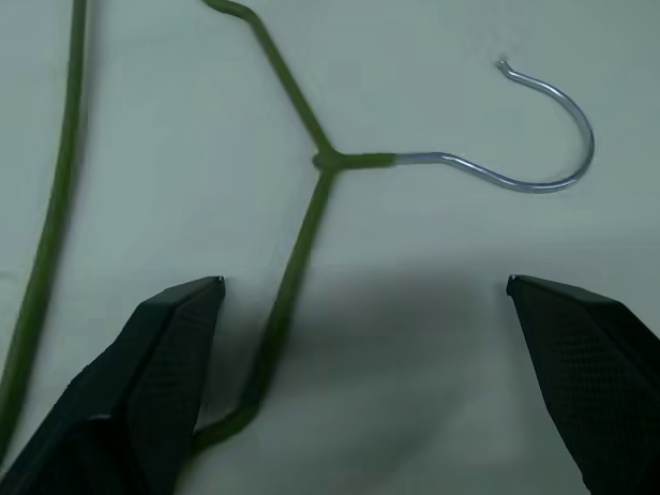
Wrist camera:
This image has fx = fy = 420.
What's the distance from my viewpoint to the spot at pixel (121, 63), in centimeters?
About 12.7 centimeters
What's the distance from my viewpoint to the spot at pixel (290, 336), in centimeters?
About 9.9 centimeters
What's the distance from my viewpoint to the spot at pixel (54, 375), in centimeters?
About 9.0 centimeters
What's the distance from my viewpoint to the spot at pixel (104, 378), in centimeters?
About 6.1 centimeters
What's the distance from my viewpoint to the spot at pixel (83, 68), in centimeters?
About 12.4 centimeters
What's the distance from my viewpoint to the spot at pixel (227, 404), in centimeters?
About 9.3 centimeters
